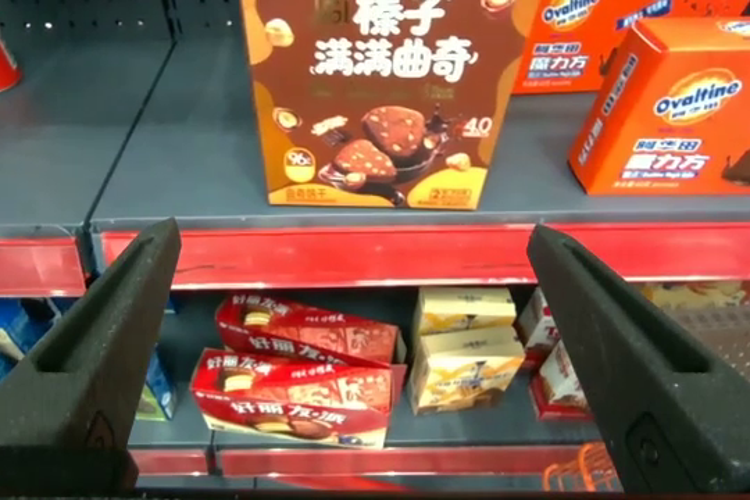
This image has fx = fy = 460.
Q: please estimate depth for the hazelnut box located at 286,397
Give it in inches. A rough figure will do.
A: 21 inches from the camera.
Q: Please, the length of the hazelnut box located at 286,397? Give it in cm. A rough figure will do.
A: I'd guess 23 centimetres.
